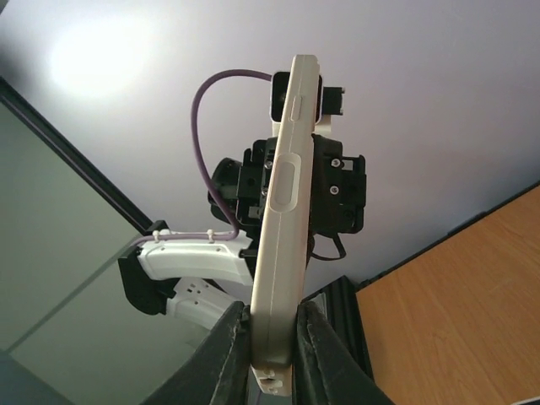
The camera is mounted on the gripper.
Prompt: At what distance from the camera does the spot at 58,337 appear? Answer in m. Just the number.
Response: 1.163

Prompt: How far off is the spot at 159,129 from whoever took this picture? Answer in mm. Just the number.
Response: 708

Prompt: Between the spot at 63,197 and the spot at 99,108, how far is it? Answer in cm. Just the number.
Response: 36.7

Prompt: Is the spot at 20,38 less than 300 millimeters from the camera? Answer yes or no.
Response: no

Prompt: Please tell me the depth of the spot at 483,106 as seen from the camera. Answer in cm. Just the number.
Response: 63.2

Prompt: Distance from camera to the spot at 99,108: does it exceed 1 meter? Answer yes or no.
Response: no

